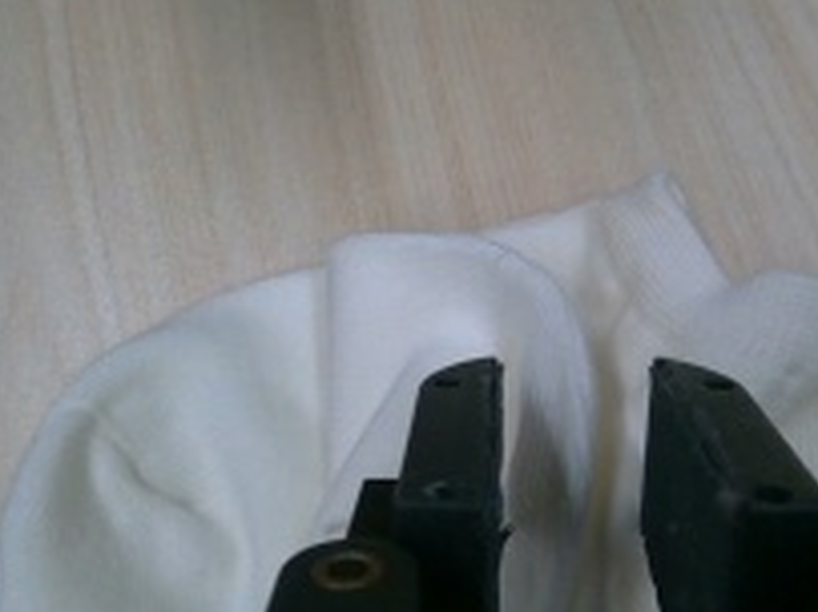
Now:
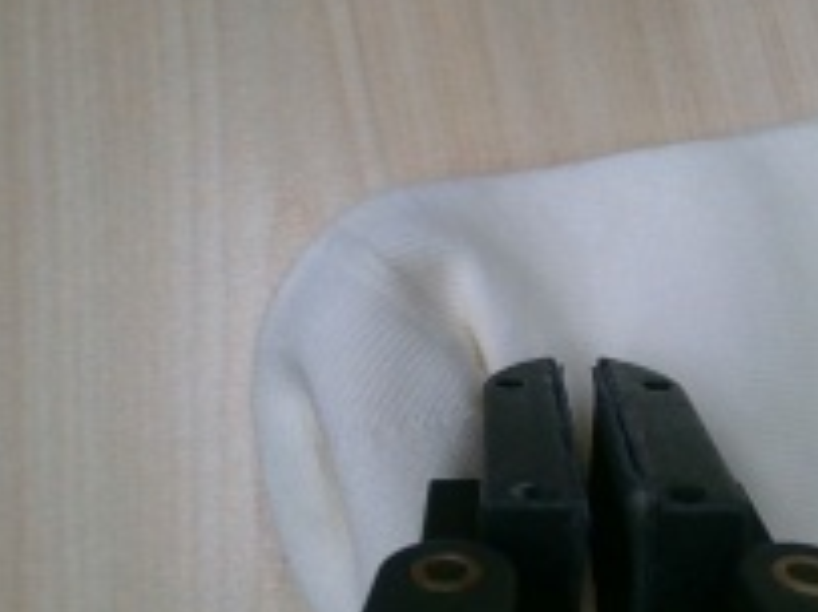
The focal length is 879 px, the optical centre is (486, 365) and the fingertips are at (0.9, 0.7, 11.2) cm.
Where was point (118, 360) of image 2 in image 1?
out of view
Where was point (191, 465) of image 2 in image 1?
out of view
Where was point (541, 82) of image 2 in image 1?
[253, 194]
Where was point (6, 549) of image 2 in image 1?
out of view
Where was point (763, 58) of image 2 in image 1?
[445, 174]
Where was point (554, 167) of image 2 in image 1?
[260, 277]
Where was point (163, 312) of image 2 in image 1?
out of view
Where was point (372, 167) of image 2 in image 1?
[99, 268]
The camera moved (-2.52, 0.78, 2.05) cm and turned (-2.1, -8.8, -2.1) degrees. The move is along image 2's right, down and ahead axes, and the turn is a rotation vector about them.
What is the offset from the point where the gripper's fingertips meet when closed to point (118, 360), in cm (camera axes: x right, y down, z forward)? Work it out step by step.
Match in image 1: out of view, so can't triangulate
Depth ~ 14.0 cm
Right of the camera = (x - centre x) * depth / focal length = (118 - 486) * 14.0 / 879 = -5.9 cm
Down from the camera = (y - centre y) * depth / focal length = (360 - 365) * 14.0 / 879 = -0.1 cm
Offset = (right, down, depth) - fingertips = (-5.9, -0.1, 14.0) - (0.9, 0.7, 11.2) = (-6.8, -0.8, 2.8) cm
Is that point where the fingertips would close? no
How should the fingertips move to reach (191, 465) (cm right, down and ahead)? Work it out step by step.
Match in image 1: out of view, so can't triangulate
Depth ~ 13.3 cm
Right of the camera = (x - centre x) * depth / focal length = (191 - 486) * 13.3 / 879 = -4.5 cm
Down from the camera = (y - centre y) * depth / focal length = (465 - 365) * 13.3 / 879 = 1.5 cm
Offset = (right, down, depth) - fingertips = (-4.5, 1.5, 13.3) - (0.9, 0.7, 11.2) = (-5.4, 0.8, 2.1) cm
Is that point where the fingertips would close? no
